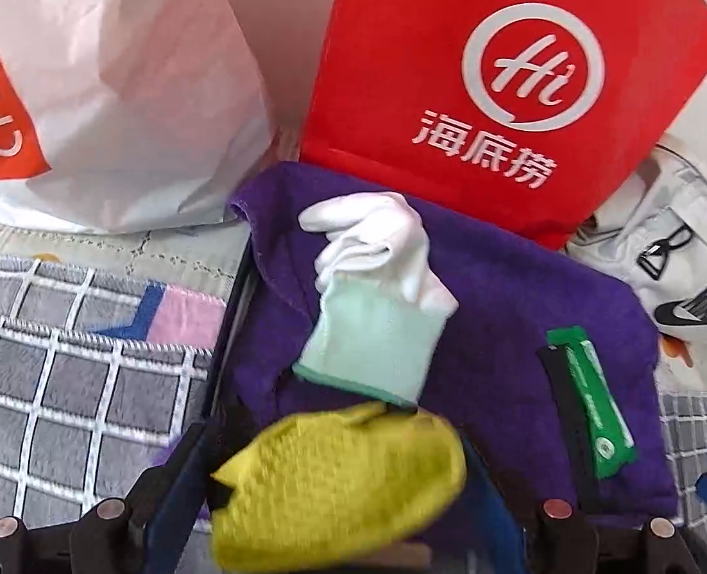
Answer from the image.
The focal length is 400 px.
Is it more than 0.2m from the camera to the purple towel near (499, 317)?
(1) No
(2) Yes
2
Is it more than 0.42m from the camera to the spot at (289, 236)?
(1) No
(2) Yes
1
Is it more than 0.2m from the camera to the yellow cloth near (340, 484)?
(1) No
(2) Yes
1
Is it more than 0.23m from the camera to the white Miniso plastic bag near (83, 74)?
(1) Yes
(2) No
2
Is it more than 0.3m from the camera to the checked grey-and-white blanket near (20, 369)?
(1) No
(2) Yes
1
